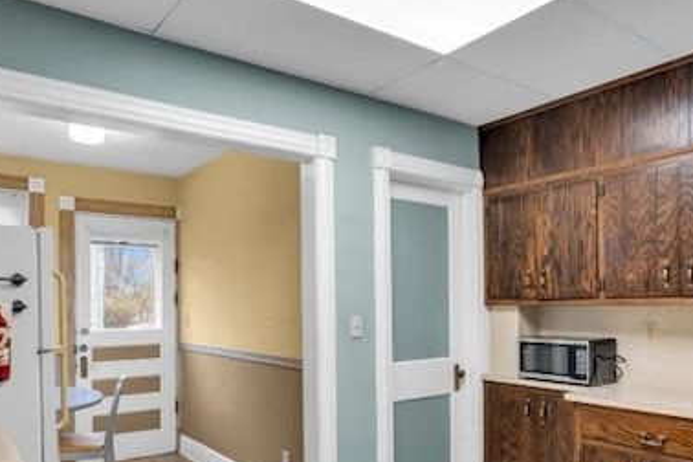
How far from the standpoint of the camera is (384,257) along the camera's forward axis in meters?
3.27

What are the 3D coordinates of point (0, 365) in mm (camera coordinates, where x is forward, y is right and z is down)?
(2445, -1571, 611)

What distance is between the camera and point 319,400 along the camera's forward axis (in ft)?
9.62

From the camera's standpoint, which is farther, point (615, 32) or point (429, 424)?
point (429, 424)

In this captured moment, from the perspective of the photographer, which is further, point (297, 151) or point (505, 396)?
point (505, 396)

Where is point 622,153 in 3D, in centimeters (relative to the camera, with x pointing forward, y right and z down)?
(319, 145, -40)

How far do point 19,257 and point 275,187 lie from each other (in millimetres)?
1668

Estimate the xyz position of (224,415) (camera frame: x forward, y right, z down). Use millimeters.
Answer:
(4233, -945, 1426)

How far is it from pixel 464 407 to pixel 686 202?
5.75 feet

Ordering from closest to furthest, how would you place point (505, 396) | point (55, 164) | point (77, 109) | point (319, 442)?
point (77, 109)
point (319, 442)
point (505, 396)
point (55, 164)

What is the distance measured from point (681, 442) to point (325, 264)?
182cm

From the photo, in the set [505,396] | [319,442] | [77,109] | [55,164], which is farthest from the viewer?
[55,164]

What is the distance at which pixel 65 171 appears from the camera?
459 centimetres

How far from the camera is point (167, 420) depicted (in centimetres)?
486

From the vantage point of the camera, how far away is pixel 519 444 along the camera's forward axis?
11.3 ft

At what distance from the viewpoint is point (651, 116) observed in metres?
3.09

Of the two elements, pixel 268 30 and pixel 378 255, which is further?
pixel 378 255

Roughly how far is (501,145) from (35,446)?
3.19 m

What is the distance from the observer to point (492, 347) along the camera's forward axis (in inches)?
149

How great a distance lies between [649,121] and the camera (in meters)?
3.10

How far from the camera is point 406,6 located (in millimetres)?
2487

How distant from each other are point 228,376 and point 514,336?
210cm

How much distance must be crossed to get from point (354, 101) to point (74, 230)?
2.70 meters
